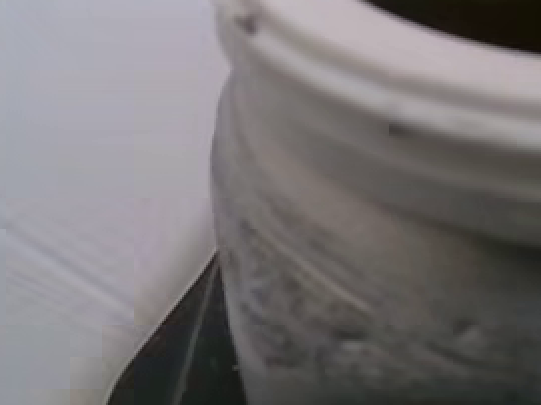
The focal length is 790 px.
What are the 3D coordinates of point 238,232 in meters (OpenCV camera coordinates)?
(-0.002, 0.002, 0.061)

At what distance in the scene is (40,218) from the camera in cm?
60.3

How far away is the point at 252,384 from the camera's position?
6.3 centimetres

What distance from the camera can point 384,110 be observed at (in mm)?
53

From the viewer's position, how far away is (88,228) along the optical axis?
0.613m

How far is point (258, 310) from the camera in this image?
0.060 meters

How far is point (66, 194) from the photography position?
604 mm

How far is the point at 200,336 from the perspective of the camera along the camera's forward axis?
72mm

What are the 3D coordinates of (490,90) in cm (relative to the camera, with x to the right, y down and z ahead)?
(1.5, -0.8, 5.1)

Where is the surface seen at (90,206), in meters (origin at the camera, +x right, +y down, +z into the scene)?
(-0.131, 0.002, 0.610)

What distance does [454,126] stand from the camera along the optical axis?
0.167 feet

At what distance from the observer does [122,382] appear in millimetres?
70
